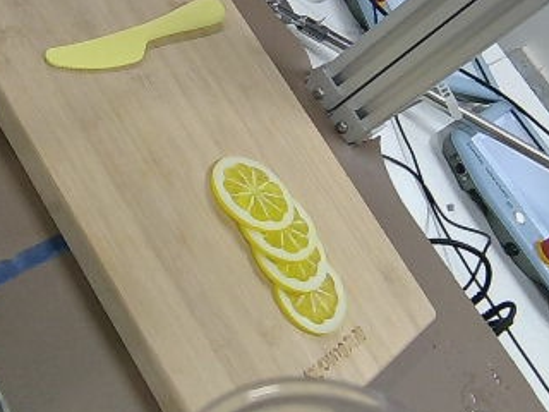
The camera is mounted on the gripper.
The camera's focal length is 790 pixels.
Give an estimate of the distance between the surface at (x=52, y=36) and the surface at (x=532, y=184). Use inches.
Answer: Roughly 28.2 inches.
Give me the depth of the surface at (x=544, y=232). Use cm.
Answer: The camera is 96.2 centimeters from the surface at (x=544, y=232).
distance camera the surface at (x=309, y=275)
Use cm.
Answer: Roughly 49.2 centimeters from the viewpoint.
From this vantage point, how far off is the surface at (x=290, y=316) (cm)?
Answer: The camera is 47.3 centimeters from the surface at (x=290, y=316).
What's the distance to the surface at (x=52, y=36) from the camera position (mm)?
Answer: That's 455 millimeters.
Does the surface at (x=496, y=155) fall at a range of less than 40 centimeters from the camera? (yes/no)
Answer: No
